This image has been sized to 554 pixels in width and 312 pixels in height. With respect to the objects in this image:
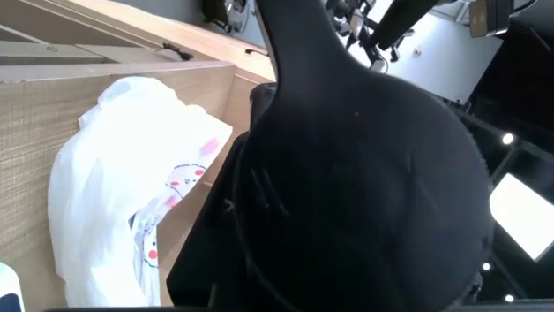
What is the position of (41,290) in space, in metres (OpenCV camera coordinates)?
(-0.256, 0.146, 0.309)

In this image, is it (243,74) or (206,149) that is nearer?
(206,149)

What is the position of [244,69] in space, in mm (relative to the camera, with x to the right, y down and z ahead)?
(-79, -212, 706)

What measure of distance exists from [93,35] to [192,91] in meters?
0.374

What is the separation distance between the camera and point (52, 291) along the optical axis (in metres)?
0.326

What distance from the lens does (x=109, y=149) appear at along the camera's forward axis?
231mm

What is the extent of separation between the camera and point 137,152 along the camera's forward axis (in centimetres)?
23.3

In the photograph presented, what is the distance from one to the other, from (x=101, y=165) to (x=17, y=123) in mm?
60

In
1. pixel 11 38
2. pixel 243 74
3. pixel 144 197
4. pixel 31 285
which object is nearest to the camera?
pixel 144 197

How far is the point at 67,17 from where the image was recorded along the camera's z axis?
0.665 m

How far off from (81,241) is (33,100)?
11.9 centimetres

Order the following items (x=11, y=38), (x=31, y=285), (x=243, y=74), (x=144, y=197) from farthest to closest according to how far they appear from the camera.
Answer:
(x=243, y=74)
(x=11, y=38)
(x=31, y=285)
(x=144, y=197)

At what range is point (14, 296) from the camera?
0.190 m

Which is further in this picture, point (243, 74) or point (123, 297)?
point (243, 74)

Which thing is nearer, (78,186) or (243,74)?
(78,186)

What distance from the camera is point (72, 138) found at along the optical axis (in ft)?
0.798

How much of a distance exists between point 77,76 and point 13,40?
0.918 ft

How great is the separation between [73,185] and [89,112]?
0.067 metres

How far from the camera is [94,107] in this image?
0.263m

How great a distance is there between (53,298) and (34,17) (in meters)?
0.666

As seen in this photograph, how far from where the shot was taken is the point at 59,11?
2.263ft

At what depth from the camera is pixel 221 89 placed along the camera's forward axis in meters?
0.651

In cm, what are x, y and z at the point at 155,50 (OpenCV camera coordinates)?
(-22.5, -19.5, 53.1)
